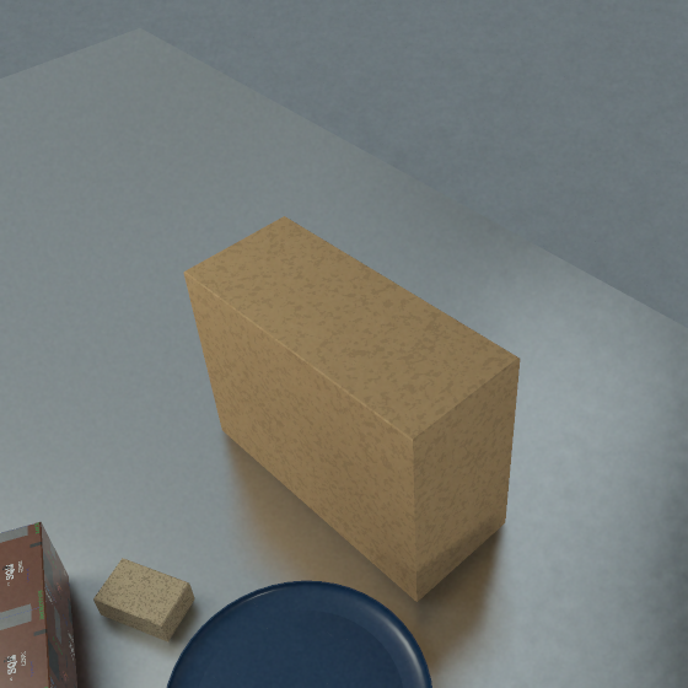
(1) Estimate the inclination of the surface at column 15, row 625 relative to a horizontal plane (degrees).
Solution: 0
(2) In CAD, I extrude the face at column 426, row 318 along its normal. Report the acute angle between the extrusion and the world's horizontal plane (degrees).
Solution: 90
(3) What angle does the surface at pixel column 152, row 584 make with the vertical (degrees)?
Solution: 90
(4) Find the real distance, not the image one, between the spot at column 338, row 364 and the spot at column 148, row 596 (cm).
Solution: 19
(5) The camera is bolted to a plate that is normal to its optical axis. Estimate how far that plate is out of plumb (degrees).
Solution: 42
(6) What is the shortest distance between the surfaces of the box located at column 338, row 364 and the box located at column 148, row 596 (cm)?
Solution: 10
